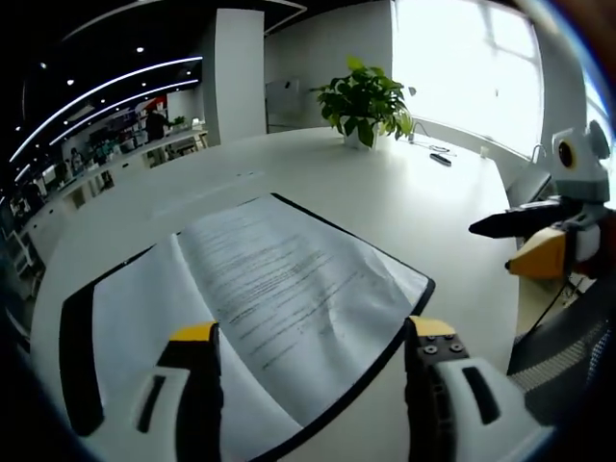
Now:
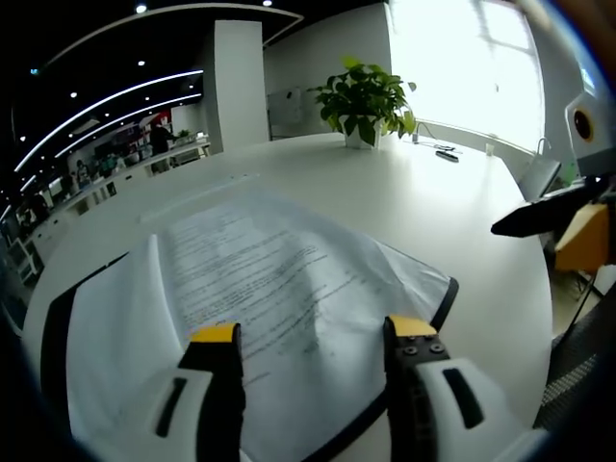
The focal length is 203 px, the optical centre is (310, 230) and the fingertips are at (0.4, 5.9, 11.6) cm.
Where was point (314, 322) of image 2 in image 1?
[328, 312]
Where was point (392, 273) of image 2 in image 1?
[386, 271]
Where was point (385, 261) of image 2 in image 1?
[381, 263]
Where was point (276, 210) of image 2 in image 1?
[289, 215]
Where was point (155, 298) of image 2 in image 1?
[189, 292]
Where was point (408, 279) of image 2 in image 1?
[398, 279]
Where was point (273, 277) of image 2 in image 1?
[291, 274]
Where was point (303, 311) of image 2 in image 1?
[317, 303]
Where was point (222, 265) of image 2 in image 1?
[246, 262]
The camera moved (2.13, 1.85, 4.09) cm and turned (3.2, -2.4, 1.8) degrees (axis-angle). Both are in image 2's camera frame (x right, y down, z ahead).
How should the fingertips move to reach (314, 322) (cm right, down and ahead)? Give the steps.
In image 1: (328, 312)
Lens distortion: small
Corrected for the turn = (328, 312) rotated by (-3.2, 2.4, -1.8) degrees = (340, 325)
Disparity in x = 340 - 314 = 26 px
Pixels from centre = 340 - 310 = 30 px
Depth = (focal length * move right - pixels from centre * move ahead) / disparity = (203 * 2.13 - 30 * 4.09) / 26 = (432.39 - 122.7) / 26 = 309.69 / 26 = 11.9 cm
Right of the camera: about 0.3 cm
Down from the camera: about 5.8 cm
From the fingertips = (right, down, depth) - fingertips = (0.3, 5.8, 11.9) - (0.4, 5.9, 11.6) = (-0.1, -0.1, 0.3) cm
Between the fingers? yes
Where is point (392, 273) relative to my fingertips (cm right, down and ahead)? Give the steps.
In image 1: (386, 271)
Lens distortion: small
Corrected for the turn = (386, 271) rotated by (-3.2, 2.4, -1.8) degrees = (398, 281)
Disparity in y = 281 - 273 = 8 px, too small to triangulate
Depth: about 14.5 cm
Right of the camera: about 6.3 cm
Down from the camera: about 3.3 cm
From the fingertips = (right, down, depth) - fingertips = (6.3, 3.3, 14.5) - (0.4, 5.9, 11.6) = (5.9, -2.6, 2.9) cm
Between the fingers? no
